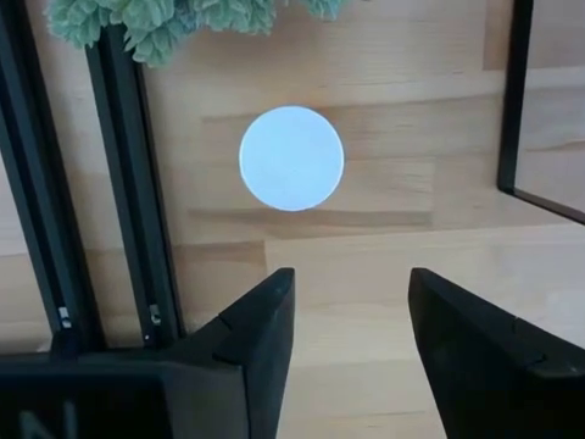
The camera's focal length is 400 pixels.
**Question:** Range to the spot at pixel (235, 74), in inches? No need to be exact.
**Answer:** 9 inches

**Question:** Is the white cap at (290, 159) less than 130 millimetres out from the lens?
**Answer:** No

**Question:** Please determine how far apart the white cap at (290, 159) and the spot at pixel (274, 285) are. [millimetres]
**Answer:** 86 millimetres

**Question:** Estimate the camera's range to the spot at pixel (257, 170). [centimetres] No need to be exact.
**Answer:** 17 centimetres

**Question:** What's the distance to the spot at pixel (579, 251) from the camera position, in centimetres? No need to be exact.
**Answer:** 25 centimetres

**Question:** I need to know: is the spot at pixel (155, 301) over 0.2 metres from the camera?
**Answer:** Yes

